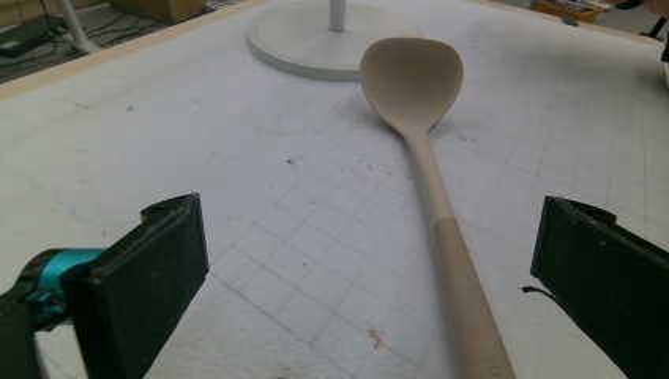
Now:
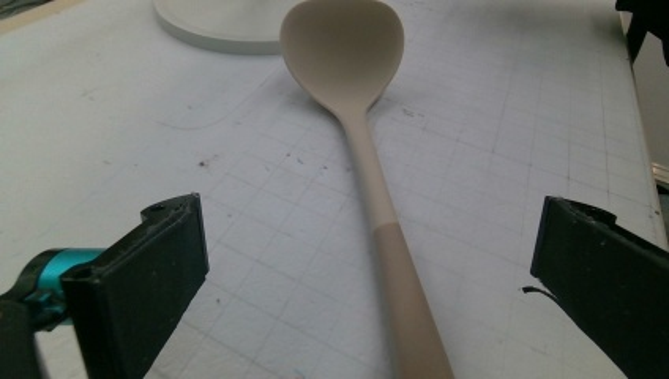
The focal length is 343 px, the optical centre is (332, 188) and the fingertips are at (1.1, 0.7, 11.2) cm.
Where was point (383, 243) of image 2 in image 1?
[442, 232]
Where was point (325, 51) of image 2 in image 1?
[396, 80]
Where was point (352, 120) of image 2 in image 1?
[415, 138]
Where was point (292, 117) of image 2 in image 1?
[363, 132]
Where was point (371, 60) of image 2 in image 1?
[433, 92]
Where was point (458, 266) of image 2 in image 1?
[504, 261]
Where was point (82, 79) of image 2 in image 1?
[192, 90]
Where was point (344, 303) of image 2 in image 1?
[407, 279]
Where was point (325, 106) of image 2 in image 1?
[392, 125]
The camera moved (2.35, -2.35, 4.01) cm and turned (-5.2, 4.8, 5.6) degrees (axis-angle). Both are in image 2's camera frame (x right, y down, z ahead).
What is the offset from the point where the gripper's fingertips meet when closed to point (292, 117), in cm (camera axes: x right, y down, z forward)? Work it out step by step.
In image 1: (363, 132)
Lens distortion: small
With the camera's turn undone = (363, 132) rotated by (5.2, -4.8, -5.6) degrees = (327, 98)
Parallax in x = 327 - 292 = 35 px
Pixels from centre = 327 - 332 = -5 px
Depth = (focal length · move right - pixels from centre · move ahead) / parallax = (343 · 2.35 - (-5) · 4.01) / 35 = (806.05 - (-20.05)) / 35 = 826.1 / 35 = 23.6 cm
Right of the camera = (x - centre x) · depth / focal length = (292 - 332) · 23.6 / 343 = -2.8 cm
Down from the camera = (y - centre y) · depth / focal length = (117 - 188) · 23.6 / 343 = -4.9 cm
From the fingertips = (right, down, depth) - fingertips = (-2.8, -4.9, 23.6) - (1.1, 0.7, 11.2) = (-3.9, -5.6, 12.4) cm
Between the fingers? no
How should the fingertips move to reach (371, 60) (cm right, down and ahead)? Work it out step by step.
In image 1: (433, 92)
Lens distortion: small
With the camera's turn undone = (433, 92) rotated by (5.2, -4.8, -5.6) degrees = (394, 52)
Parallax in x = 394 - 371 = 23 px
Pixels from centre = 394 - 332 = 62 px
Depth = (focal length · move right - pixels from centre · move ahead) / parallax = (343 · 2.35 - 62 · 4.01) / 23 = (806.05 - 248.62) / 23 = 557.43 / 23 = 24.2 cm
Right of the camera = (x - centre x) · depth / focal length = (371 - 332) · 24.2 / 343 = 2.8 cm
Down from the camera = (y - centre y) · depth / focal length = (60 - 188) · 24.2 / 343 = -9.0 cm
From the fingertips = (right, down, depth) - fingertips = (2.8, -9.0, 24.2) - (1.1, 0.7, 11.2) = (1.7, -9.7, 13.0) cm
Between the fingers? no
